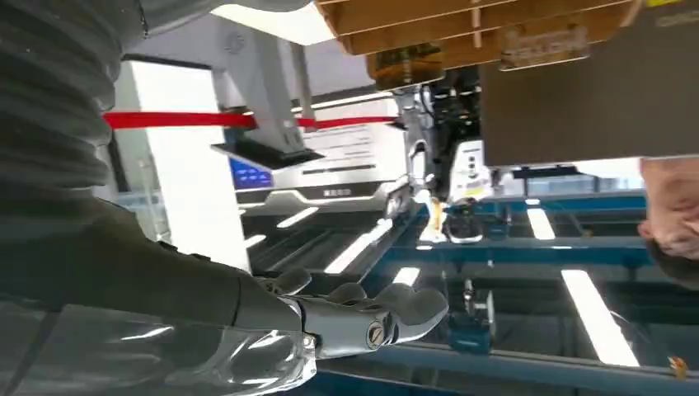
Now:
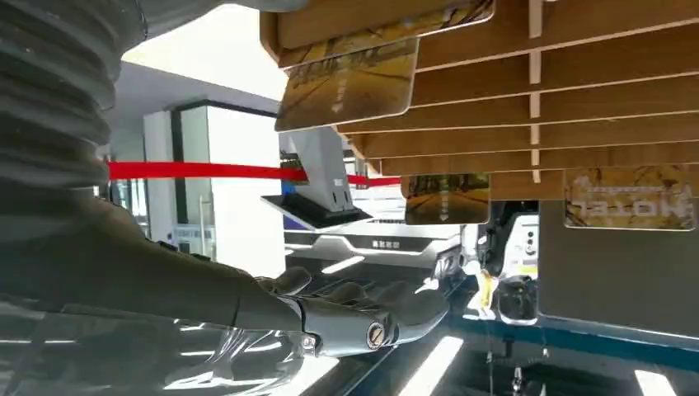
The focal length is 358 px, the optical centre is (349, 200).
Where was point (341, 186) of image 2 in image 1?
[292, 128]
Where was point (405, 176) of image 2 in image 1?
[372, 52]
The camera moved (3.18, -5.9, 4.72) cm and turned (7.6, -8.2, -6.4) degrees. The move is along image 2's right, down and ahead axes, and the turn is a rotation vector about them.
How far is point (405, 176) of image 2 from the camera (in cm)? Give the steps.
Match in image 1: (372, 52)
Lens distortion: small
With the camera's turn undone = (372, 52) rotated by (-7.6, 8.2, 6.4) degrees = (436, 109)
Disparity in y = 109 - 176 = -67 px
Pixels from centre = 109 - 200 = -91 px
Depth = (focal length × move down - pixels from centre × move ahead) / disparity = (358 × (-5.9) - (-91) × 4.72) / (-67) = (-2112.2 - (-429.52)) / (-67) = -1682.68 / (-67) = 25.1 cm
